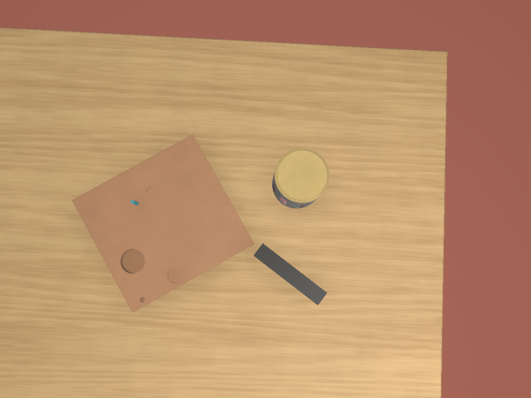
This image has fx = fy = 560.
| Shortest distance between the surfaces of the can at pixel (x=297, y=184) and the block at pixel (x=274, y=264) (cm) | 6.7 |
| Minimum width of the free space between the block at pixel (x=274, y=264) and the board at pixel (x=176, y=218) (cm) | 0.9 |
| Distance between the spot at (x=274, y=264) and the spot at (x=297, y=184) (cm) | 11.3 |
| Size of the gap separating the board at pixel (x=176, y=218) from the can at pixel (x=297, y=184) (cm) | 6.3 |
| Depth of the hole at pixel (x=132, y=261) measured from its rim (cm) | 1.5 |
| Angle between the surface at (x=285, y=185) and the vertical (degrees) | 89 |
